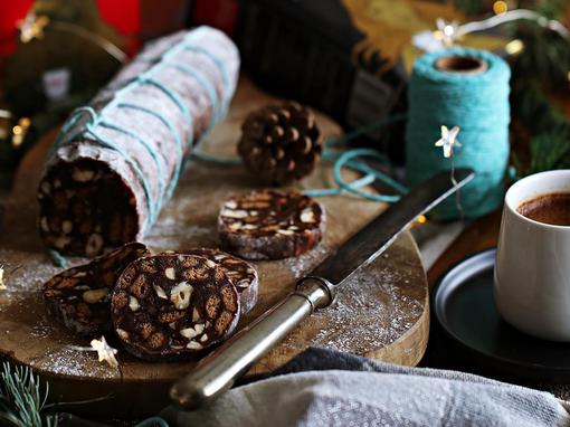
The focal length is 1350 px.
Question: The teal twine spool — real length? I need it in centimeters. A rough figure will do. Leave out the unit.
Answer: 10

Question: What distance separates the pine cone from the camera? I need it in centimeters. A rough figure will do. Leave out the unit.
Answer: 83

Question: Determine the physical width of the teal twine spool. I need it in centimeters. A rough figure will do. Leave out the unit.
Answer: 6

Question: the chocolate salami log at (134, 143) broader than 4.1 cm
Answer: yes

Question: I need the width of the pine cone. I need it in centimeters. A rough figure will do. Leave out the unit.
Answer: 5

